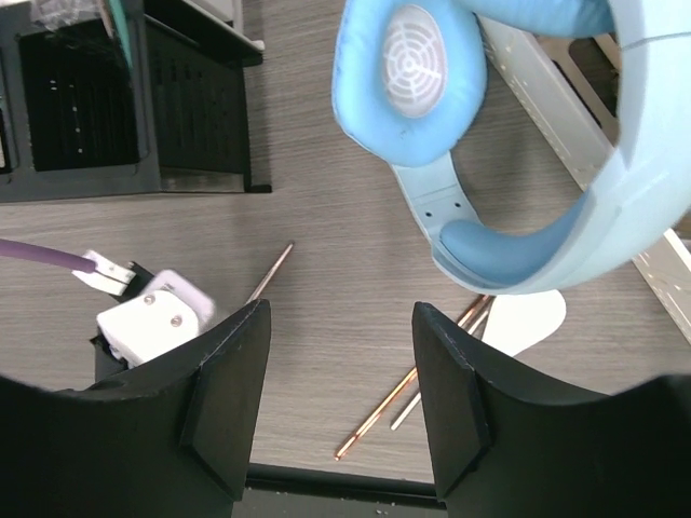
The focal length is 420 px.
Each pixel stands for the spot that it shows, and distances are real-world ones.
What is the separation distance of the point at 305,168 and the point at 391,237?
0.285ft

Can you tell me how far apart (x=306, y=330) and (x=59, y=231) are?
10.62 inches

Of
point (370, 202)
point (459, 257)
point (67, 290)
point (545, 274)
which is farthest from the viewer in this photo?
point (67, 290)

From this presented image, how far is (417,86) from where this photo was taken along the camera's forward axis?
0.260 meters

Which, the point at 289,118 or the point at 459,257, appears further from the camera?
the point at 289,118

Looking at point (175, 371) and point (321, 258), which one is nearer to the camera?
point (175, 371)

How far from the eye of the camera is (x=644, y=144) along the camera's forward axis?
127 mm

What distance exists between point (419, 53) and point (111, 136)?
0.217m

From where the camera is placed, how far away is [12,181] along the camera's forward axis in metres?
0.246

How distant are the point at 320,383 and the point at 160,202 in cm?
21.2

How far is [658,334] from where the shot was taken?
0.280 m

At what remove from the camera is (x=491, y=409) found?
2.68 inches

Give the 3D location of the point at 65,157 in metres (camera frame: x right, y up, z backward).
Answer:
(-0.176, 0.063, -0.261)

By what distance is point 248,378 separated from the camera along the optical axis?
11.7cm

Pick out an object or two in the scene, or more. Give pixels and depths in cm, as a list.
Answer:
- black compartment caddy (98, 108): 28.3 cm

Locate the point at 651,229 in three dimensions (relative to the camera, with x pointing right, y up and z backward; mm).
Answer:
(109, 10, -149)

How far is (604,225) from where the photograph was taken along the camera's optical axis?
14.2 centimetres

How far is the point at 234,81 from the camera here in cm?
31.2
